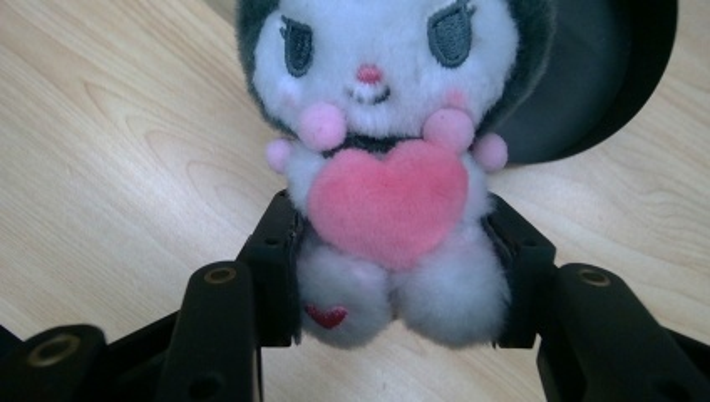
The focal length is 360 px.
### Can you tell me which is farther away, the spot at column 174, row 237 or the spot at column 598, row 298?
The spot at column 174, row 237.

### So how far away from us is the spot at column 71, row 203 in this picture in mm?
208 mm.

### From the camera's point of view, which is nearer: the spot at column 605, row 295 or the spot at column 99, row 116?
The spot at column 605, row 295.

### Checking: how far is the spot at column 598, row 298 from the spot at column 174, row 237 in mm?
205 mm.

### Camera-to-spot at column 86, row 312 range in mm?
207 mm.

### Work out how far the spot at column 228, row 52 is from the camera's viewpoint. Measure in mm.
208 mm.

